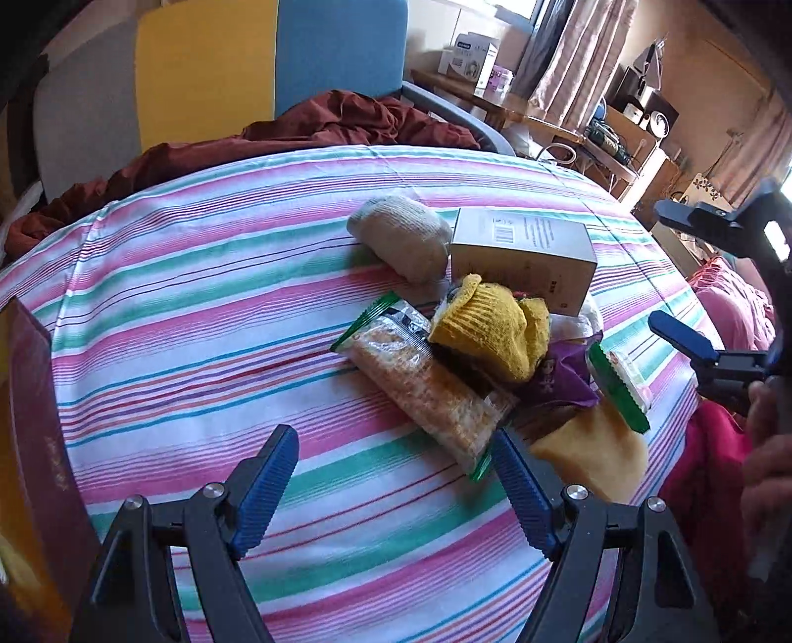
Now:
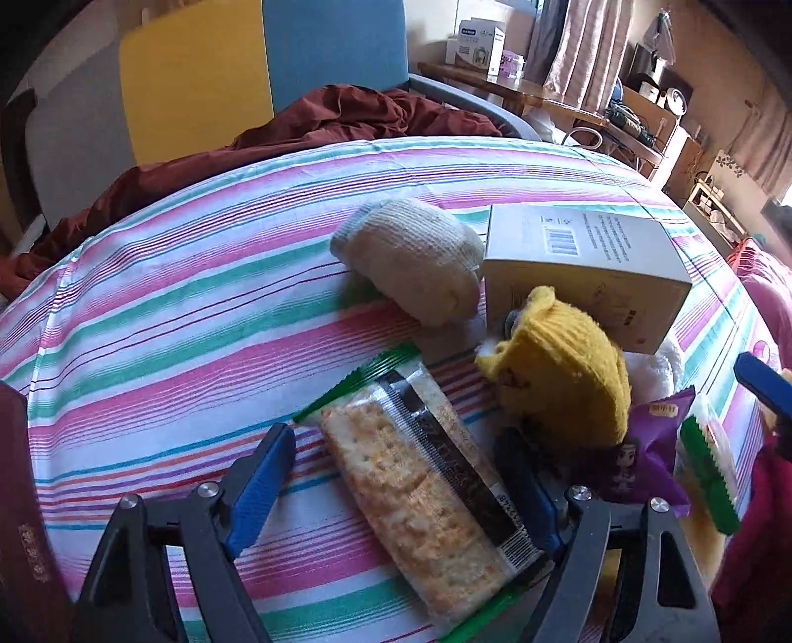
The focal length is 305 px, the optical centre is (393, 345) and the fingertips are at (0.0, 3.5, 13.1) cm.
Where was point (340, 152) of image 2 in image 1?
[345, 154]
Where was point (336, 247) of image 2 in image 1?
[352, 225]
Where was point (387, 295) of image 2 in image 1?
[385, 260]
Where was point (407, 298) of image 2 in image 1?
[399, 263]
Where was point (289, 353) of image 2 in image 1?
[315, 293]
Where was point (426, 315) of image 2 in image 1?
[412, 275]
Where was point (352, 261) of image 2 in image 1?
[361, 236]
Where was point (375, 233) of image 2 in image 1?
[380, 217]
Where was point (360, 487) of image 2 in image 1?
[389, 375]
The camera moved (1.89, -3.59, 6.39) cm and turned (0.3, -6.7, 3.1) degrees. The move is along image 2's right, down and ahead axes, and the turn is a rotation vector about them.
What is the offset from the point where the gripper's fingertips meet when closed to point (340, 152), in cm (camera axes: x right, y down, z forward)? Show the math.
In image 1: (345, 154)
Lens distortion: too large to triangulate
Depth by eye ≈ 25.5 cm
Right of the camera ≈ -5.2 cm
Down from the camera ≈ -19.3 cm
From the fingertips = (right, down, depth) − fingertips = (-5.2, -19.3, 25.5) − (0.0, 3.5, 13.1) = (-5.2, -22.8, 12.4) cm
If I closed now, would that point be between the fingertips? no
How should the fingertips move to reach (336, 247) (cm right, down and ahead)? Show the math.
In image 1: (352, 225)
Lens distortion: small
With the camera's turn undone = (352, 225) rotated by (-0.3, 6.7, -3.1) degrees = (382, 229)
Parallax in x = 382 − 336 = 46 px
Pixels from centre = 382 − 393 = -11 px
Depth = (focal length × move right − pixels from centre × move ahead) / parallax = (305 × 1.89 − (-11) × 6.39) / 46 = (576.45 − (-70.29)) / 46 = 646.74 / 46 = 14.1 cm
Right of the camera ≈ -2.7 cm
Down from the camera ≈ -4.7 cm
From the fingertips = (right, down, depth) − fingertips = (-2.7, -4.7, 14.1) − (0.0, 3.5, 13.1) = (-2.7, -8.2, 1.0) cm
If I closed now, would that point be between the fingertips? no
